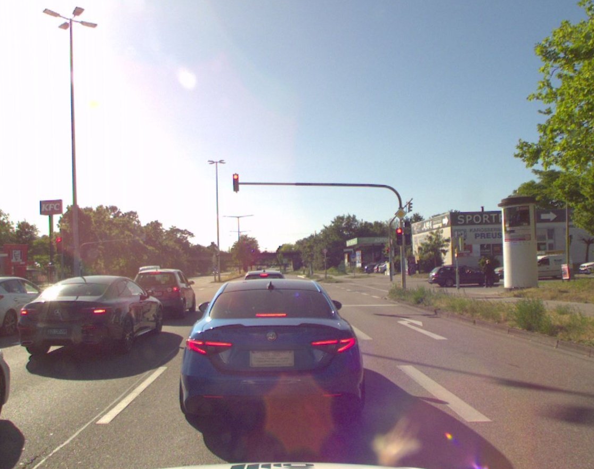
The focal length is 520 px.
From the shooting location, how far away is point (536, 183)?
83170 mm

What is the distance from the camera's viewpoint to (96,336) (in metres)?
8.48

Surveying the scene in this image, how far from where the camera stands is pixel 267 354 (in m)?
4.63

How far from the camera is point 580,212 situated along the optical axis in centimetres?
1671

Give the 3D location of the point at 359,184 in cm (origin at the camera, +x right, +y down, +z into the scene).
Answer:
(291, -230, 2525)

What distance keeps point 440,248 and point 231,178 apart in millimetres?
34699

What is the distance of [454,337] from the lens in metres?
11.3

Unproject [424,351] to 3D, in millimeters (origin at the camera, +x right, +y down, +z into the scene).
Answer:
(2288, 2128, 9528)

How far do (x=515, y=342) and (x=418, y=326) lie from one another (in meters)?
3.25

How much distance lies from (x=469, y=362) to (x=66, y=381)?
6.10m

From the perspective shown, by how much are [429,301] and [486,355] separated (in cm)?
1008

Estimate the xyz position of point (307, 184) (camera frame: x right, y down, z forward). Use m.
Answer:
(0.40, -2.30, 25.09)

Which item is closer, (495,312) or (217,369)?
(217,369)

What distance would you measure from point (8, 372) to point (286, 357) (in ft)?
9.41

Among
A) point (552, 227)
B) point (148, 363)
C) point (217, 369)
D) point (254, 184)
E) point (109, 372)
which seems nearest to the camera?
point (217, 369)

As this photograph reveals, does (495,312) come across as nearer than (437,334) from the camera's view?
No

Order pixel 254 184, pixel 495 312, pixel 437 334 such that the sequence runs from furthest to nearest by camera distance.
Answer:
1. pixel 254 184
2. pixel 495 312
3. pixel 437 334

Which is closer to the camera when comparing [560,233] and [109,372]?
[109,372]

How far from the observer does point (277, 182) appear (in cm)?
2503

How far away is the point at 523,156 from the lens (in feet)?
86.5

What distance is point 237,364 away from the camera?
462cm

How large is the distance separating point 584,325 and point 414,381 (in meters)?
5.09

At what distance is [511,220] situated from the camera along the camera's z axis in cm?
2319
